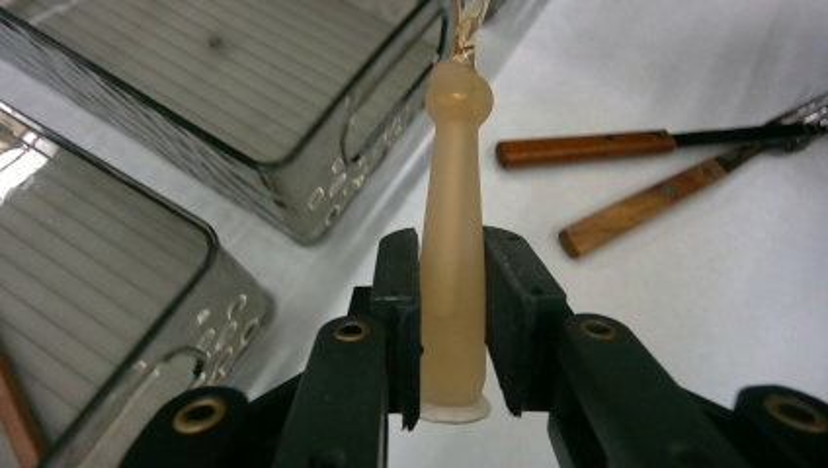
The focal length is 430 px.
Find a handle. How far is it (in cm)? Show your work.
Position in the image: (518, 153)
Endpoints: (496, 155), (674, 142)
Size in pixels = √((674 − 496)² + (155 − 142)²) = 178 px
Actual size ≈ 9.9 cm
Distance from the camera = focal length × actual size ÷ size in pixels = 430 × 9.9 ÷ 178 = 23.9 cm
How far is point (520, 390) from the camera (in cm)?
7.2
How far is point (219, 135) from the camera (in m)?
0.23
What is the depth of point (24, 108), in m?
0.23
